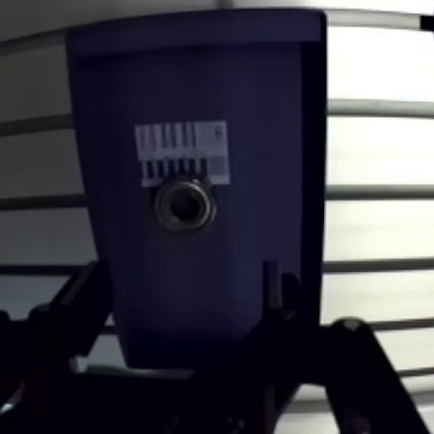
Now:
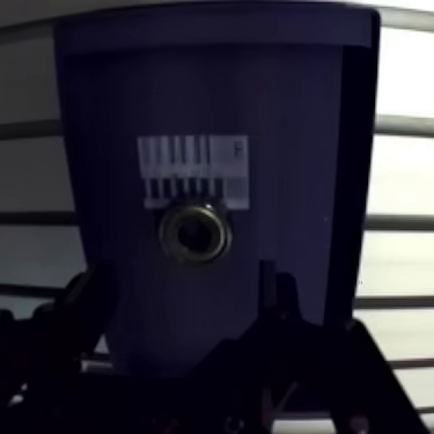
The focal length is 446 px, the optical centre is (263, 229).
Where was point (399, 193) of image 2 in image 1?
[362, 166]
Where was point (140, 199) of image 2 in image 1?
[138, 179]
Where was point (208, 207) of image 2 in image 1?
[195, 182]
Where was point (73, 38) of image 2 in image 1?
[81, 45]
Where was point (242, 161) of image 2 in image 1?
[222, 143]
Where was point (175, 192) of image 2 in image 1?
[167, 172]
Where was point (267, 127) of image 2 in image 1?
[242, 114]
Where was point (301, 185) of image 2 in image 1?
[273, 161]
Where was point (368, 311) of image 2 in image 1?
[337, 275]
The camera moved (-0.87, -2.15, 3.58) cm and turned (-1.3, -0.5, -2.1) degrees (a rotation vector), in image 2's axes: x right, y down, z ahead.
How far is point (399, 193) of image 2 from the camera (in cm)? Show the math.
Same point in image 1: (362, 166)
Lens distortion: too large to triangulate
Estimated depth ≈ 21.0 cm
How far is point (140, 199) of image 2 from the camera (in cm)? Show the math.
Same point in image 1: (138, 179)
Lens distortion: too large to triangulate
Estimated depth ≈ 20.6 cm
